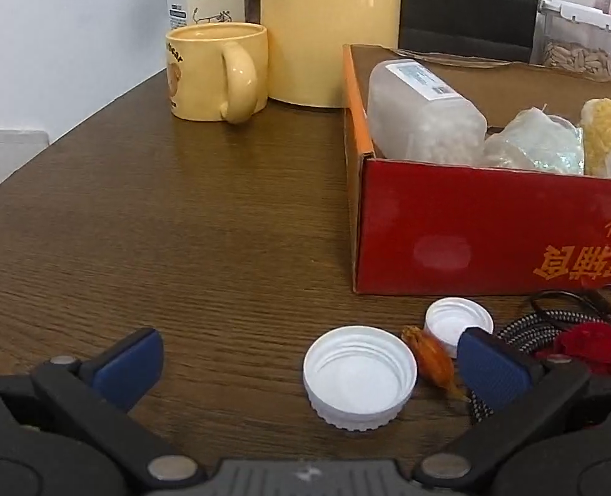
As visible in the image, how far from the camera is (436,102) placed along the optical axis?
25.2 cm

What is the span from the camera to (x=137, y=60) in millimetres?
694

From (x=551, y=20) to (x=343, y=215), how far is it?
0.40 meters

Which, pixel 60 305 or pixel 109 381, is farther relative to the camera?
pixel 60 305

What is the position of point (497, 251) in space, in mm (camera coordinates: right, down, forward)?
(85, 2, 196)

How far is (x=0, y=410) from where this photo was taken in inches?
2.70

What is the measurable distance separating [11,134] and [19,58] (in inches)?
6.73

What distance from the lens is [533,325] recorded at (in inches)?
7.19

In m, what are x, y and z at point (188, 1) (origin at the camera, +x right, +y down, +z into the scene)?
(-0.129, -0.267, 0.447)

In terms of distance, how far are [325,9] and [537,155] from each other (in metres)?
0.25

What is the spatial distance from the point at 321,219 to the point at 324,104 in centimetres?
19.0

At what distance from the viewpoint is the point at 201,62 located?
365 mm

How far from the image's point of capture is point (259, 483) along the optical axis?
0.06 m

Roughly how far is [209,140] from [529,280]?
266 mm

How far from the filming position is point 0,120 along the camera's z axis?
31.90 inches

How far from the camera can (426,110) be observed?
251 mm

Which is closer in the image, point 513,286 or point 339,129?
point 513,286

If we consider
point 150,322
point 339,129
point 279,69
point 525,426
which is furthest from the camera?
point 279,69

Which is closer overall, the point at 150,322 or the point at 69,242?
the point at 150,322

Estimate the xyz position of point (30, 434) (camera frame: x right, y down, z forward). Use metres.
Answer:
(-0.044, 0.031, 0.062)

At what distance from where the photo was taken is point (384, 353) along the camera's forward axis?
0.17 metres

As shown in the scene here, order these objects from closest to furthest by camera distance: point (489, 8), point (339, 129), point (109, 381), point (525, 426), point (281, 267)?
point (525, 426) < point (109, 381) < point (281, 267) < point (339, 129) < point (489, 8)

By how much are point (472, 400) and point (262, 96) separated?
343 millimetres
